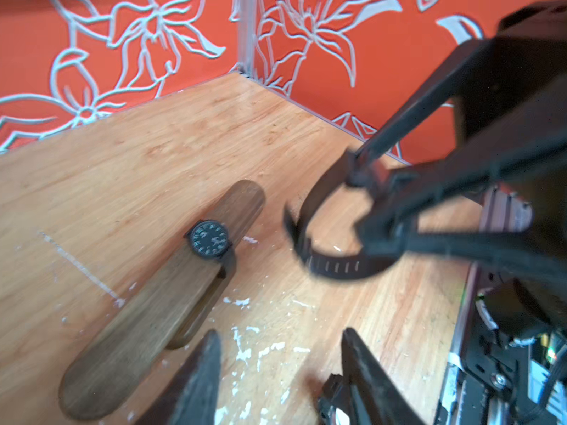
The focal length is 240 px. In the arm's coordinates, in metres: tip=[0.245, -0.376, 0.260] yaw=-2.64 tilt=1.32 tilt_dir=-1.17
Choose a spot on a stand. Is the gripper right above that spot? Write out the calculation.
Stand: at (155, 319)
Spot straight below the gripper: below the picture
Gap right in the picture ≈ -0.065 m
Gap up in the picture ≈ 0.065 m
Picture right, in the arm's axes = (cos(yaw), sin(yaw)) = (cos(-2.64), sin(-2.64)) = (-0.877, -0.481)
Picture up, in the arm's axes = (-sin(yaw), cos(yaw)) = (0.481, -0.877)
Move = gap right × picture right + gap up × picture up = -0.065 × (-0.877, -0.481) + 0.065 × (0.481, -0.877) = (0.088, -0.026) m
Target = tip + move = (0.245, -0.376) + (0.088, -0.026) = (0.333, -0.402) m
Distance to move = √(0.088² + (-0.026)²) = 0.092 m
Lined up (within 0.02 m)? 0.092 ≥ 0.02, so no
